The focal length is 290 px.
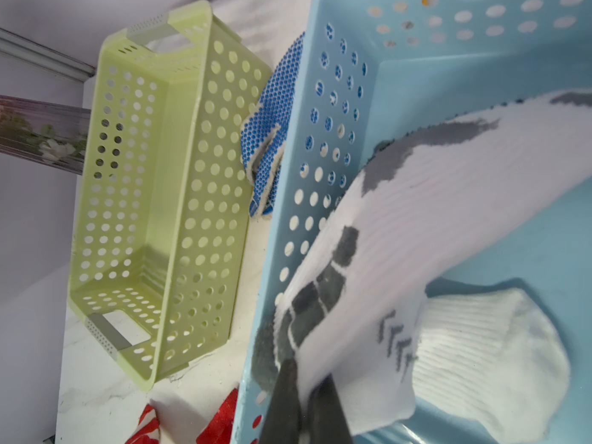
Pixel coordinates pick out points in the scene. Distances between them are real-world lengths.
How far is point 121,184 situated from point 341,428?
39.3 centimetres

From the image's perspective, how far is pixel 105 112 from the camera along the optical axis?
0.341 meters

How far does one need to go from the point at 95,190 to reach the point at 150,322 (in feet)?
0.537

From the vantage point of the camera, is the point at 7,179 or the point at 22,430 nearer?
the point at 7,179

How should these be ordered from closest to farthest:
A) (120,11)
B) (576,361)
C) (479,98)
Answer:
(576,361)
(479,98)
(120,11)

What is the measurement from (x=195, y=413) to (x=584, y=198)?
38.7 centimetres

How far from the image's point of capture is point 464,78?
7.01 inches

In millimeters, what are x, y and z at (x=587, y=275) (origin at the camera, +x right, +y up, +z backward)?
(151, -26, -146)

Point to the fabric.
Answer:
[428, 209]

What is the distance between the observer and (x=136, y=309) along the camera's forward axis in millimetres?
342

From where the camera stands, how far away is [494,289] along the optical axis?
17.0 cm

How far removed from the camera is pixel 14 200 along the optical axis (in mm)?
538

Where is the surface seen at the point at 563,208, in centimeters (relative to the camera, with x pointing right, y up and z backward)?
(14.5, 0.7, -15.1)

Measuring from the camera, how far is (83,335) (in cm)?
52.6

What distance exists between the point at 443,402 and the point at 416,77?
19.5cm

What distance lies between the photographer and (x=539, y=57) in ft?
0.513

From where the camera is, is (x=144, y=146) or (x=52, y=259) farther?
(x=52, y=259)

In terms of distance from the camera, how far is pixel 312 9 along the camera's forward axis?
14.9cm
